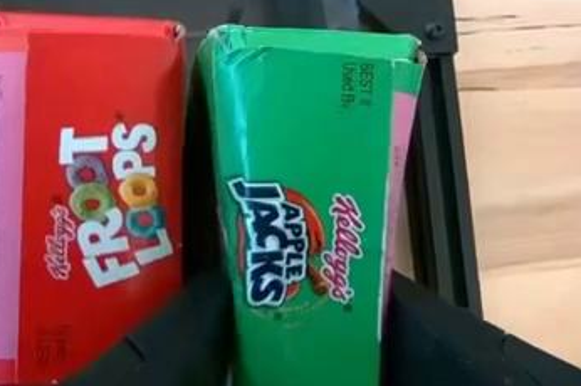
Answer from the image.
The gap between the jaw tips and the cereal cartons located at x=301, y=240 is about 2.8cm.
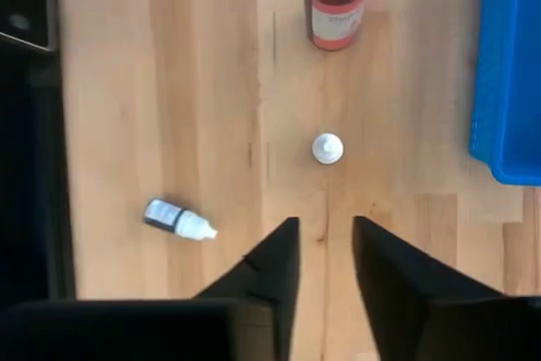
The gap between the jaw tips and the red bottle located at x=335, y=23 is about 12.2cm.
